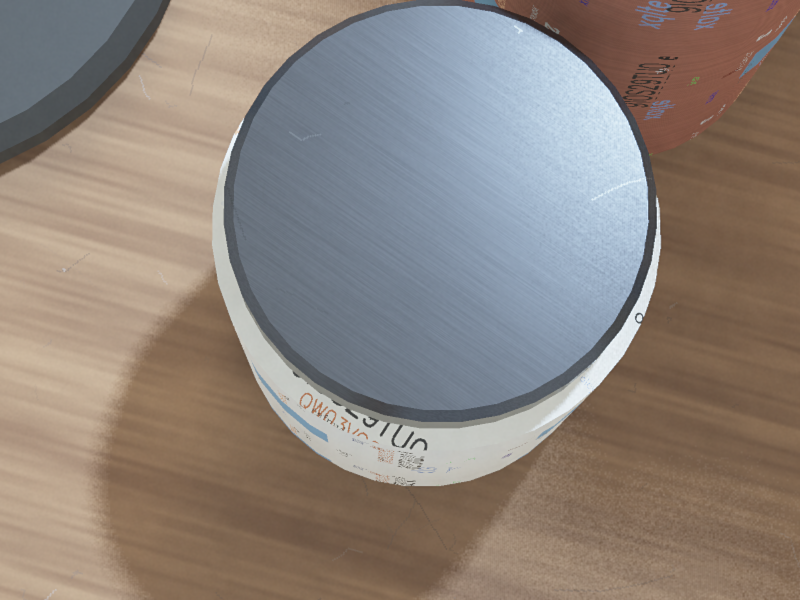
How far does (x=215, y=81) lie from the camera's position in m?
0.465

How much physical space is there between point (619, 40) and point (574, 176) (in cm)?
4.0

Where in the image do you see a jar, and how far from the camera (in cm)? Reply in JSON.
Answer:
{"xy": [434, 238], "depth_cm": 34.0}

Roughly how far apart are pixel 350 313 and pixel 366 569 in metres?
0.123

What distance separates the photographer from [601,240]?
0.341 m

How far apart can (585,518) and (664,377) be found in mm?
40

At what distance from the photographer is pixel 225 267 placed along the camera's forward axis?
1.171ft

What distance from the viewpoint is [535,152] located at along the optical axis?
0.344 metres

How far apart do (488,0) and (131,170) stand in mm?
110

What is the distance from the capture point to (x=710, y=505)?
448 mm

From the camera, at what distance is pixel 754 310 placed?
45.7 centimetres

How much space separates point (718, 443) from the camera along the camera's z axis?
0.451 meters

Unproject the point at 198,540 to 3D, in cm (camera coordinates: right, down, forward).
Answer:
(-4.9, 5.9, 44.4)

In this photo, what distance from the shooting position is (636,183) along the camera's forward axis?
34.3cm

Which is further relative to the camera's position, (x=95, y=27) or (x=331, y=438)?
(x=95, y=27)

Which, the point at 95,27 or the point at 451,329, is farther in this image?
the point at 95,27

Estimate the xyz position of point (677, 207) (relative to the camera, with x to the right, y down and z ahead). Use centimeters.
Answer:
(7.0, -2.3, 46.1)

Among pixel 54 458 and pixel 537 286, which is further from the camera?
pixel 54 458
